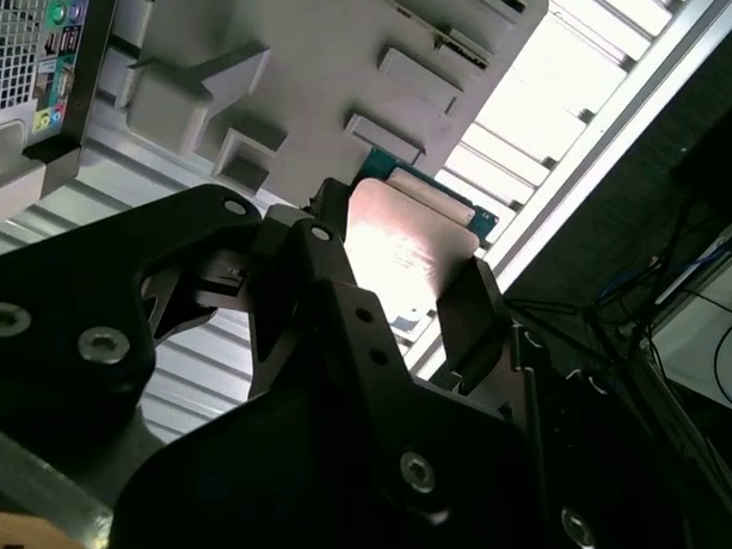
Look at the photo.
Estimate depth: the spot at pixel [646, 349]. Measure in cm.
Approximately 111.6 cm.
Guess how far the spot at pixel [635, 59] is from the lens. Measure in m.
Approximately 0.308 m.
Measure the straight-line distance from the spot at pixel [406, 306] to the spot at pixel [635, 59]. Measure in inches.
Approximately 10.7 in.
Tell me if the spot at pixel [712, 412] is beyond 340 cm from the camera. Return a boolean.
False
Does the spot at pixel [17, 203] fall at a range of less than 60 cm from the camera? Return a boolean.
True
